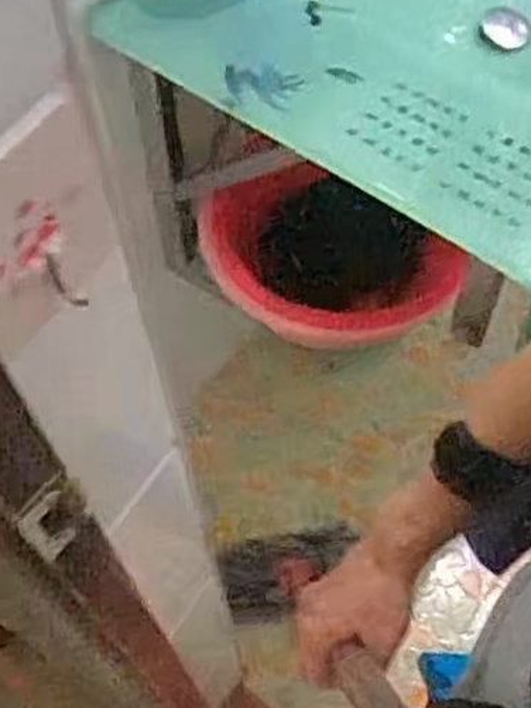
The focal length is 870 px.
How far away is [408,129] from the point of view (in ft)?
2.559

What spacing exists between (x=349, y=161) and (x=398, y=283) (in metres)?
0.366

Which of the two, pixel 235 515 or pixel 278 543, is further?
pixel 235 515

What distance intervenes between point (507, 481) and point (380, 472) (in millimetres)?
1053

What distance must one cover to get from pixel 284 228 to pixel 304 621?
0.576 meters

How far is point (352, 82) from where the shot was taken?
0.808 meters

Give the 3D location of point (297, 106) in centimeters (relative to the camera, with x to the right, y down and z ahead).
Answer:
(2.9, -21.6, 78.9)

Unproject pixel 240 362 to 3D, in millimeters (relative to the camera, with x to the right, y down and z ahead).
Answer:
(-40, 18, 1473)

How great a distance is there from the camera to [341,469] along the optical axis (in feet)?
5.045

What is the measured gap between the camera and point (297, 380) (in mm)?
1504

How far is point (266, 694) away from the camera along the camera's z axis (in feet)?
4.208

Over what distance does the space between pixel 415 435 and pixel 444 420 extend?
0.061 meters

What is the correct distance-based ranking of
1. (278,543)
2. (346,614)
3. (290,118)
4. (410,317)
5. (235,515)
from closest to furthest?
(346,614) → (290,118) → (410,317) → (278,543) → (235,515)

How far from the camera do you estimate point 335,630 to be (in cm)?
56.7

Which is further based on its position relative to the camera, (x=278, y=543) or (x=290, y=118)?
(x=278, y=543)

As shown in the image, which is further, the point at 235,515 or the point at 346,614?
the point at 235,515

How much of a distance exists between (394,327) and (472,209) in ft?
0.981

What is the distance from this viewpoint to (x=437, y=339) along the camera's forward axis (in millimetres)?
1524

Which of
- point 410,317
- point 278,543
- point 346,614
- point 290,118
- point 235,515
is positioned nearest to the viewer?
point 346,614

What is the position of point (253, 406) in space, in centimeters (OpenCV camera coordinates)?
(-1.9, 9.3, 148.9)

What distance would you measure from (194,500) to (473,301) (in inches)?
29.34

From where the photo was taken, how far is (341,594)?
22.55 inches

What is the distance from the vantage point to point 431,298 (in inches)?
39.84
